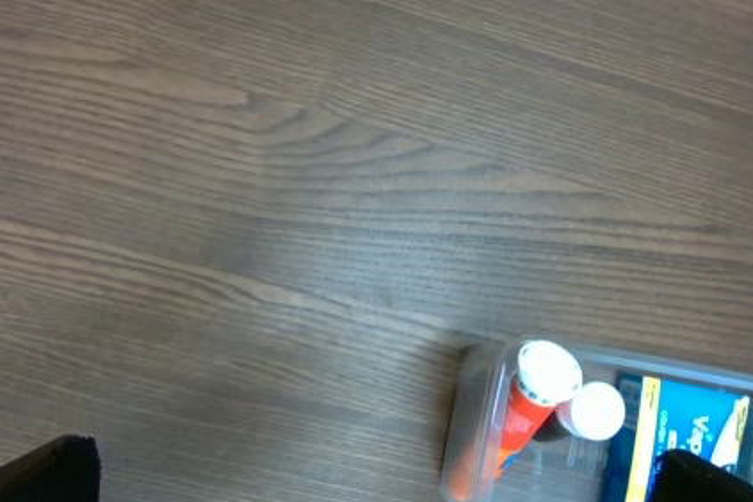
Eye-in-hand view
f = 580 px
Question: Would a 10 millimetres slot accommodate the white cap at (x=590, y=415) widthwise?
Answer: no

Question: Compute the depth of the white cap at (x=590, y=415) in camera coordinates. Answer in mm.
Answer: 294 millimetres

